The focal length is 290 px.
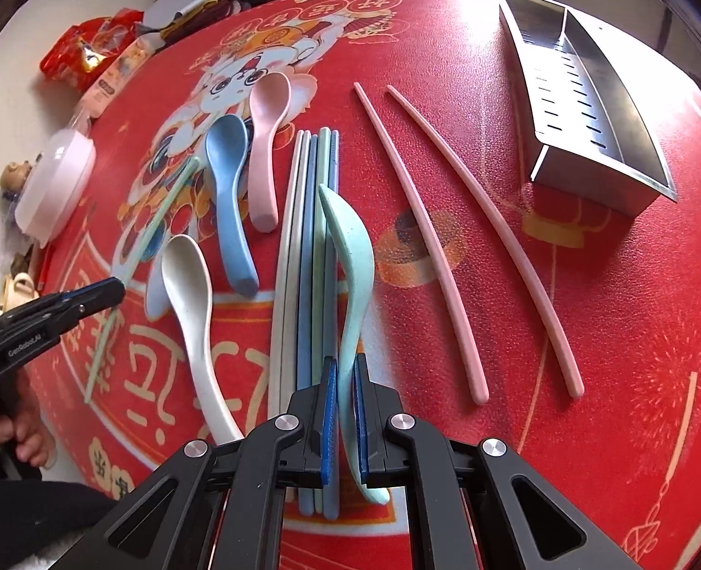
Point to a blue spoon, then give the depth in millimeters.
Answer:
[229,182], 167 millimeters

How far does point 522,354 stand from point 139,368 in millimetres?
246

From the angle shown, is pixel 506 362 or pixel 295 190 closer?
pixel 506 362

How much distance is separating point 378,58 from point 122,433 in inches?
15.05

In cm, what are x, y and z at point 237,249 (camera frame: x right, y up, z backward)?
(-6.1, 2.0, -14.9)

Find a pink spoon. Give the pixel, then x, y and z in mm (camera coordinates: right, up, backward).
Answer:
(264, 140), at (-54, 93, -165)

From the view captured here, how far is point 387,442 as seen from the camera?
0.070 meters

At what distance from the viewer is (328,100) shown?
0.189 m

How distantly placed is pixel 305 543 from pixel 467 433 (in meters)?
0.107

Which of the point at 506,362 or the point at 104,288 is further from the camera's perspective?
the point at 104,288

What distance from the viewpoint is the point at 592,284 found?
112mm

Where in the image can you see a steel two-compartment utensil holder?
(584, 102)

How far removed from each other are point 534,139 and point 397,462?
0.557ft

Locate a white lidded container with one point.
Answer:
(57,182)

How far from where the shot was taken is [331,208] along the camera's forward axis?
0.117 metres

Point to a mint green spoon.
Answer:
[349, 248]

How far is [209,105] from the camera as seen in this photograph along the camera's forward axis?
0.238m

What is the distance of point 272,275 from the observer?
0.517ft

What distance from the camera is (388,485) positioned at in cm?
6.1

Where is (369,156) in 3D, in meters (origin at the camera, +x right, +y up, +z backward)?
(0.011, 0.078, -0.164)

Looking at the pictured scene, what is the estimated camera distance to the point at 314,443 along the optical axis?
6.9 centimetres

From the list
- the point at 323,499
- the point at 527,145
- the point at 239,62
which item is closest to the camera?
the point at 323,499

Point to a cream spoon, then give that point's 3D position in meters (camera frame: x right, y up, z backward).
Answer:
[194,305], at (-0.092, -0.011, -0.154)
